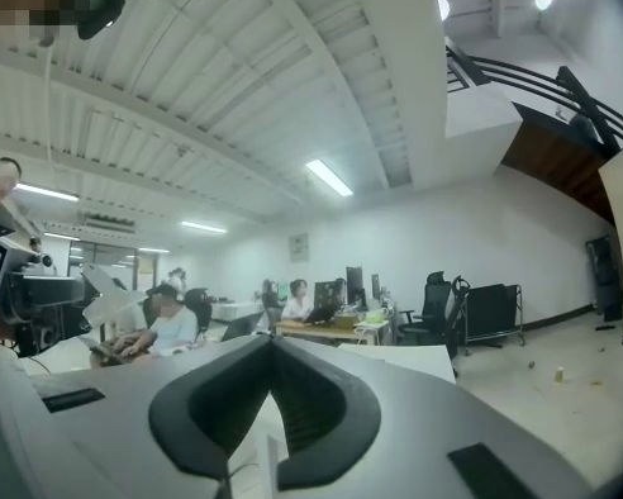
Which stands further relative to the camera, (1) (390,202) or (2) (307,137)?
(1) (390,202)

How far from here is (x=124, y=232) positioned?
470.4 cm

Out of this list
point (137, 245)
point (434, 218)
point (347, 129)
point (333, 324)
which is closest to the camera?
point (333, 324)

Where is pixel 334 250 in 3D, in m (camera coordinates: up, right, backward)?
(-0.017, 0.574, -4.740)

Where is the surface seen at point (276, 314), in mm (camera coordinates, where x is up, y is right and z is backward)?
(-1083, -547, -3041)

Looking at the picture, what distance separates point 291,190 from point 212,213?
9.418 ft

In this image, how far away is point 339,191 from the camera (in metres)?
3.669

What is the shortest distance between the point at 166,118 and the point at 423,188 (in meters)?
5.018

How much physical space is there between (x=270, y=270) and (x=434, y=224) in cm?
426.0

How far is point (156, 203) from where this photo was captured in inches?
158.38

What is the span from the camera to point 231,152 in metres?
2.674

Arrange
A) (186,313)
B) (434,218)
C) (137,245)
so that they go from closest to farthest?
1. (186,313)
2. (434,218)
3. (137,245)

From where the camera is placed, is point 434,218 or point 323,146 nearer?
point 323,146

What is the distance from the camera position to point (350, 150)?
3215 millimetres

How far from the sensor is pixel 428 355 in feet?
3.599

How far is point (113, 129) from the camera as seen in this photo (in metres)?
1.536

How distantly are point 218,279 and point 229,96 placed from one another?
5.912 metres

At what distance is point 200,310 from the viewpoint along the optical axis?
1878mm

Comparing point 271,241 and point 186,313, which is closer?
point 186,313

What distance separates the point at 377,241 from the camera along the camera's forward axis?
172.35 inches

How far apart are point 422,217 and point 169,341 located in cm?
492.0

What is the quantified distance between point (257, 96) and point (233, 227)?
16.533 ft

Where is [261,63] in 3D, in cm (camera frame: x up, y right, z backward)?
(198.2, -42.6, -147.2)
